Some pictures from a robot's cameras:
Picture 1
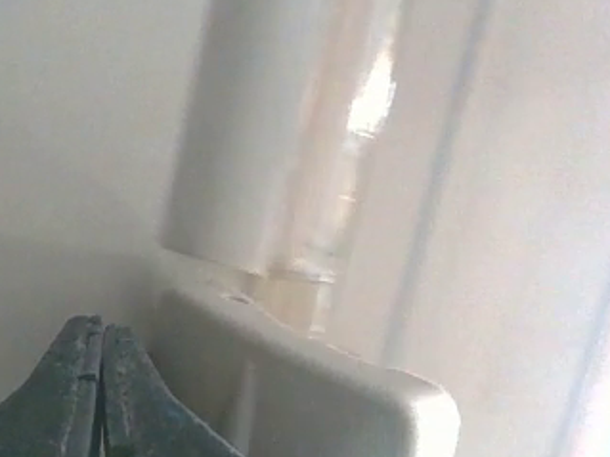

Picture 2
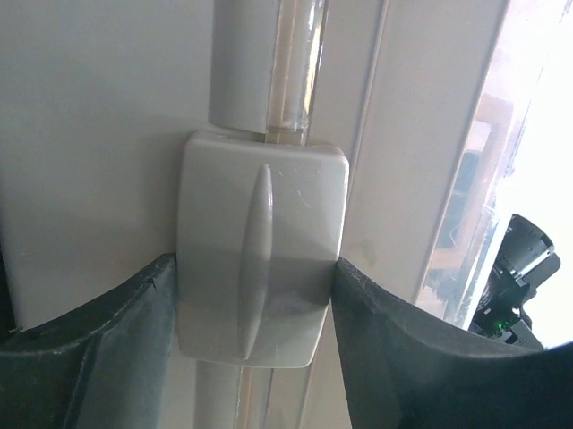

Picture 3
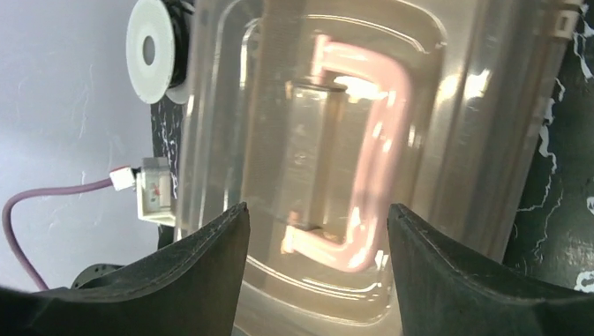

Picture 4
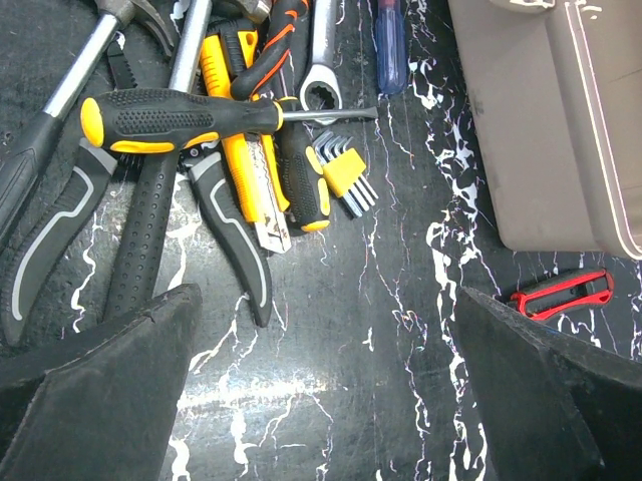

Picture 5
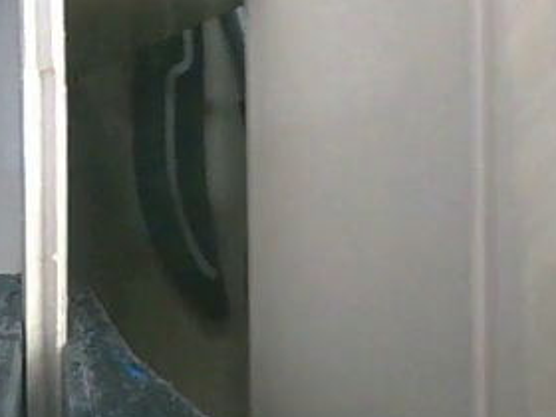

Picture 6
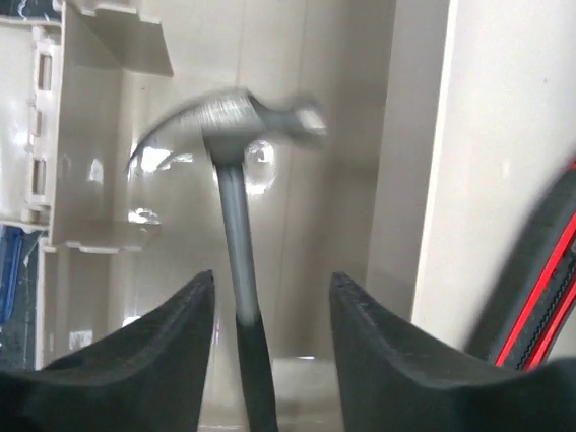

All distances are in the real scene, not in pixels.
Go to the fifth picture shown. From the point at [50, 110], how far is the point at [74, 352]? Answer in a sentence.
That's roughly 0.032 meters.
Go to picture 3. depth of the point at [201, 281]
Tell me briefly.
Looks like 0.093 meters.
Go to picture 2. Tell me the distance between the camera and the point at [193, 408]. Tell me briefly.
Depth: 0.175 meters.
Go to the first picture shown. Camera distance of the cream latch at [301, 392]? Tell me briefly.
Roughly 0.121 meters from the viewpoint.
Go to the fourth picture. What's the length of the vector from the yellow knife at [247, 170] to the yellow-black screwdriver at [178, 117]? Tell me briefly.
Just about 0.059 meters.
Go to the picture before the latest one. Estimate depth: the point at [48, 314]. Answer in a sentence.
It's about 0.111 meters away.
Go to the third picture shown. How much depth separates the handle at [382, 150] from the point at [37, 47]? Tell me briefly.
0.587 meters behind.
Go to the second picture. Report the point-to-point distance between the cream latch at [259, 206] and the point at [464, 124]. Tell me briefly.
Best guess: 0.091 meters.
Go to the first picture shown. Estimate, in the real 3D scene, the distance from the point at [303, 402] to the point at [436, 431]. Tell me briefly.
Looks like 0.018 meters.
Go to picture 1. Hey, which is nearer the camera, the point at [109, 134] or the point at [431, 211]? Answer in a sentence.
Pretty sure it's the point at [109, 134].
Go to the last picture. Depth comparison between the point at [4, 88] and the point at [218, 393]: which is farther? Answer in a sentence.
The point at [218, 393] is further away.
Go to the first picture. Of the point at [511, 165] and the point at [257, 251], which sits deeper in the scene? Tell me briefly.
the point at [511, 165]
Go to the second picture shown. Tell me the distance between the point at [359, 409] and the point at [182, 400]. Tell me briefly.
Approximately 0.101 meters.
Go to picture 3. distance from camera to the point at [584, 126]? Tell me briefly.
Roughly 0.310 meters.
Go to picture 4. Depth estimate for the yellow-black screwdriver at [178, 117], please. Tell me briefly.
Maybe 0.202 meters.
